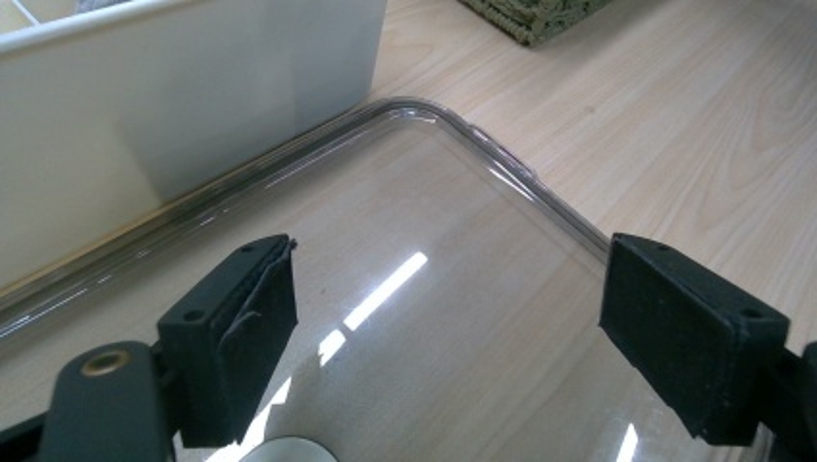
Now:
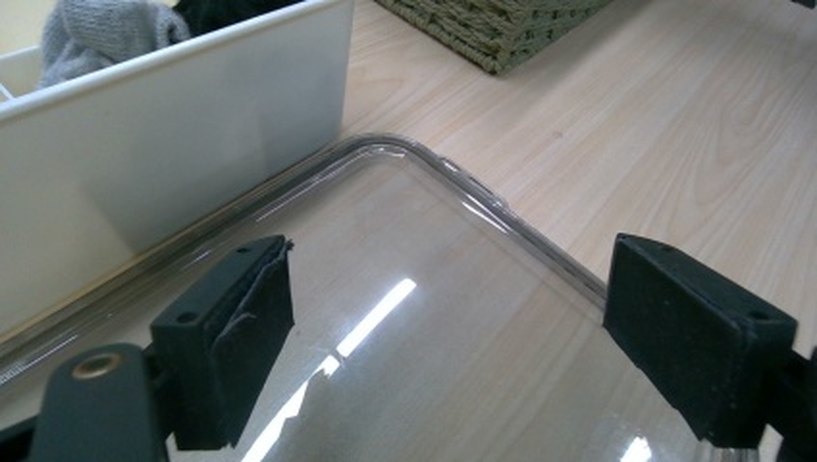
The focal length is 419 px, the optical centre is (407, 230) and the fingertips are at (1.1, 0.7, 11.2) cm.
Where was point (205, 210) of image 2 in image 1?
[234, 162]
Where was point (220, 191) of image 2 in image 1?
[248, 145]
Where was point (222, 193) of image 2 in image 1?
[250, 147]
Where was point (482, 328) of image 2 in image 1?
[509, 296]
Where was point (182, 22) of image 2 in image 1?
out of view
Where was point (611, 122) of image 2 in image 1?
[645, 100]
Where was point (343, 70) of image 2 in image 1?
[380, 26]
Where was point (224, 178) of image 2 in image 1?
[253, 130]
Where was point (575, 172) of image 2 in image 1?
[607, 148]
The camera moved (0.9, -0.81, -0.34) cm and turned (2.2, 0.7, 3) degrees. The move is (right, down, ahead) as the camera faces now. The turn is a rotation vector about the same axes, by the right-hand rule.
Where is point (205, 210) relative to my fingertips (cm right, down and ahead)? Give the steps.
Same point in image 1: (234, 162)
Lens distortion: small
Without the rotation = (234, 162) rotated by (-2.2, -0.7, -3) degrees = (226, 187)
Parallax in y = 187 - 210 = -23 px
Pixels from centre = 187 - 230 = -43 px
Depth = (focal length * move down - pixels from centre * move ahead) / parallax = (419 * (-0.81) - (-43) * (-0.34)) / (-23) = (-339.39 - 14.62) / (-23) = -354.01 / (-23) = 15.4 cm
Right of the camera = (x - centre x) * depth / focal length = (205 - 407) * 15.4 / 419 = -7.4 cm
Down from the camera = (y - centre y) * depth / focal length = (210 - 230) * 15.4 / 419 = -0.7 cm
From the fingertips = (right, down, depth) - fingertips = (-7.4, -0.7, 15.4) - (1.1, 0.7, 11.2) = (-8.5, -1.4, 4.2) cm
Between the fingers? no
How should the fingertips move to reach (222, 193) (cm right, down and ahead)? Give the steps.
Same point in image 1: (250, 147)
Lens distortion: small
Without the rotation = (250, 147) rotated by (-2.2, -0.7, -3) degrees = (241, 172)
Parallax in y = 172 - 193 = -21 px
Pixels from centre = 172 - 230 = -58 px
Depth = (focal length * move down - pixels from centre * move ahead) / parallax = (419 * (-0.81) - (-58) * (-0.34)) / (-21) = (-339.39 - 19.72) / (-21) = -359.11 / (-21) = 17.1 cm
Right of the camera = (x - centre x) * depth / focal length = (222 - 407) * 17.1 / 419 = -7.6 cm
Down from the camera = (y - centre y) * depth / focal length = (193 - 230) * 17.1 / 419 = -1.5 cm
From the fingertips = (right, down, depth) - fingertips = (-7.6, -1.5, 17.1) - (1.1, 0.7, 11.2) = (-8.7, -2.2, 5.9) cm
Between the fingers? no
